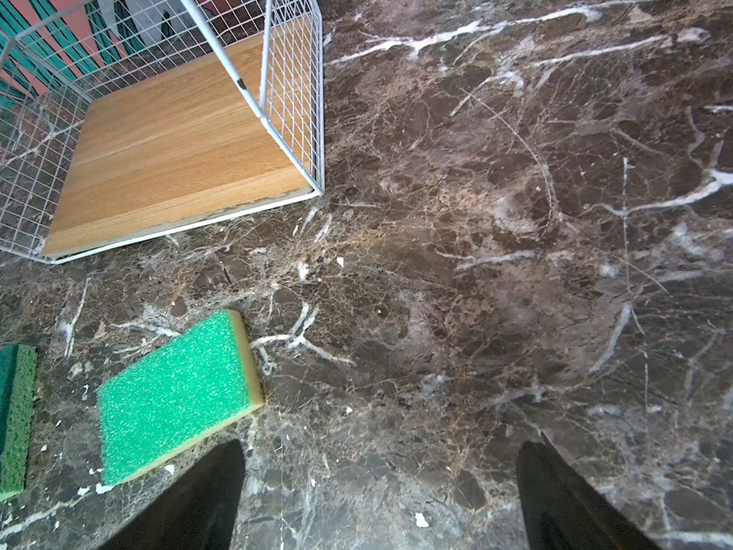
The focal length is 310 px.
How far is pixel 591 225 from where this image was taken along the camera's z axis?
18.6cm

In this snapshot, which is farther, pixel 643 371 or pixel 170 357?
pixel 170 357

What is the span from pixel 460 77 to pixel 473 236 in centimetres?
13.3

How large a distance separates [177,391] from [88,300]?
0.167 metres

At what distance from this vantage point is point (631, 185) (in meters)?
0.186

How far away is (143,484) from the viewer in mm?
225

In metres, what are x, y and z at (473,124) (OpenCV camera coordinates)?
(0.081, -0.105, 0.233)

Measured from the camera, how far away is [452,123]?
9.43 inches

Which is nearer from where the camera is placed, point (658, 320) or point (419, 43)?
point (658, 320)

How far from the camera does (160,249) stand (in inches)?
11.59

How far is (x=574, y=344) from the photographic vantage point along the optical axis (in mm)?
169

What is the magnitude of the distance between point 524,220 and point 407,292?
8.8 cm

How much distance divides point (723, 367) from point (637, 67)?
186 mm

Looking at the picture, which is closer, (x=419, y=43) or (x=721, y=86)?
(x=721, y=86)

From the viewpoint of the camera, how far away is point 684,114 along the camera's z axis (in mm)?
189

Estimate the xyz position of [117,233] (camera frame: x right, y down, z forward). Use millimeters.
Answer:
(-228, -35, 294)

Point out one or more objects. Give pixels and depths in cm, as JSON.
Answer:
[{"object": "light green sponge", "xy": [175, 394], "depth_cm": 21.7}, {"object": "brown marble table", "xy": [560, 238], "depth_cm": 18.9}]

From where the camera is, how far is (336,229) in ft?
0.793
